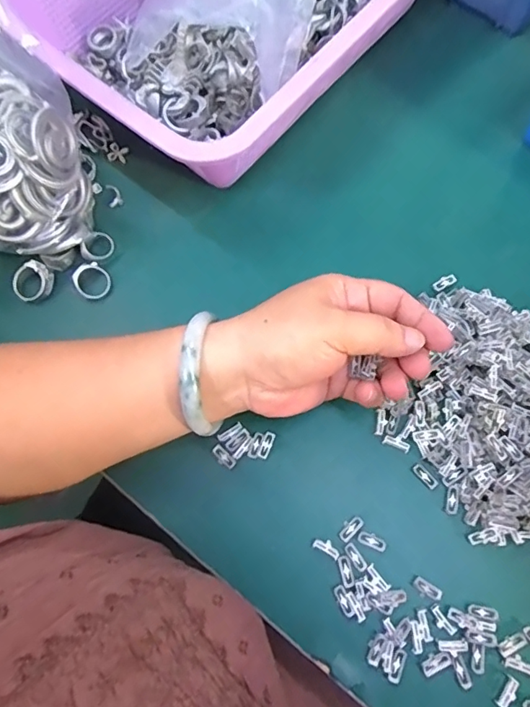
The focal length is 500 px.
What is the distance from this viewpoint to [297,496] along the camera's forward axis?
31.2 centimetres

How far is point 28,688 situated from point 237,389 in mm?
147

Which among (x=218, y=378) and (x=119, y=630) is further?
(x=218, y=378)

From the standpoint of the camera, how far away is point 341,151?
0.383m

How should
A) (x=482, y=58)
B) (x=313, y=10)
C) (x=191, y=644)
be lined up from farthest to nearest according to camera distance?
(x=482, y=58), (x=313, y=10), (x=191, y=644)

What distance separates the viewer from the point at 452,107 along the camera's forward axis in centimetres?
38.7

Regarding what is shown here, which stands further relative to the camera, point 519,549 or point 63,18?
point 63,18

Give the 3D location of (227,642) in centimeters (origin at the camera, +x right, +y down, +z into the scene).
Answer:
(-1.9, 14.9, 25.8)

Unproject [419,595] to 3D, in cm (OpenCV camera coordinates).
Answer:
(9.1, 14.2, 29.2)

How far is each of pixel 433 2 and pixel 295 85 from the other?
0.220m

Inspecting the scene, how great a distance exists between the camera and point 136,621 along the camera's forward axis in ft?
0.737

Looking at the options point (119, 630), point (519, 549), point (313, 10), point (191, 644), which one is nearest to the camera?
point (119, 630)

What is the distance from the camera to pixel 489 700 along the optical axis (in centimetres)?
27.4

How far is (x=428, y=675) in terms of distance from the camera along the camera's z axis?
27.7 cm

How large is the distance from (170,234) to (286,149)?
0.367 ft

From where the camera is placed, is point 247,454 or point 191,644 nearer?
point 191,644

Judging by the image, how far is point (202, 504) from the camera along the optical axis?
1.018 ft

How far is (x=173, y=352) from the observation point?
0.260 meters

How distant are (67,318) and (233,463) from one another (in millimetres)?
157

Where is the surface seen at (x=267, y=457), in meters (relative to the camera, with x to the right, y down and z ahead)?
(0.002, 0.066, 0.317)

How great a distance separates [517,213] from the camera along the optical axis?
0.361 m

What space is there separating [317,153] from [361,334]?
7.90 inches

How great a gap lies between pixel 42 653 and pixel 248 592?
0.135 metres
